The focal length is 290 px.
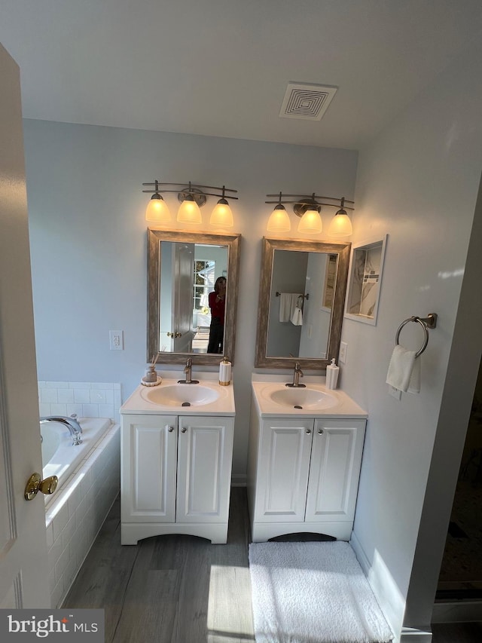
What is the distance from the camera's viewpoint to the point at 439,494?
112 centimetres

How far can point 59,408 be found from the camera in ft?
6.48

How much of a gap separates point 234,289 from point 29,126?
155cm

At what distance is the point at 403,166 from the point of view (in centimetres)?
138

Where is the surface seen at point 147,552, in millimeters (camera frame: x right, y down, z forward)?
(-521, 1291, 1600)

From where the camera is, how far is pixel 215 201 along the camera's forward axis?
1.85m

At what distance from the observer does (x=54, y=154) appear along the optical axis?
1.73 metres

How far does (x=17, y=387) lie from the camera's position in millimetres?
683

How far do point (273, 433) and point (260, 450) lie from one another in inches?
4.9

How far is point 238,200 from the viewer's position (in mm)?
1848

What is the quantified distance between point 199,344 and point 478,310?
1.49 metres

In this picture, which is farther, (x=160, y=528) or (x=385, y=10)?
(x=160, y=528)

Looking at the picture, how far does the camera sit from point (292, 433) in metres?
1.59

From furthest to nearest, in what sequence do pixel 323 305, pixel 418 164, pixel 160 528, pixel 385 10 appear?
pixel 323 305 > pixel 160 528 > pixel 418 164 > pixel 385 10

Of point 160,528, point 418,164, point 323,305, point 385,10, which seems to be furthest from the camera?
point 323,305

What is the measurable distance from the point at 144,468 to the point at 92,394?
0.73m

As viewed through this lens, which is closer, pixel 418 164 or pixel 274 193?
pixel 418 164

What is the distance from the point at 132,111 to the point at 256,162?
0.75m

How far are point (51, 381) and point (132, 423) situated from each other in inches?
33.7

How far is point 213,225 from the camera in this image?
1795 millimetres

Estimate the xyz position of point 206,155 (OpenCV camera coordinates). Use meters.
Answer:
(-0.22, -1.04, 1.80)

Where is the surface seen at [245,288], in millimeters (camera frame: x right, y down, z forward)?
(28, -224, 1929)

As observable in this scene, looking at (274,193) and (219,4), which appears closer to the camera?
(219,4)
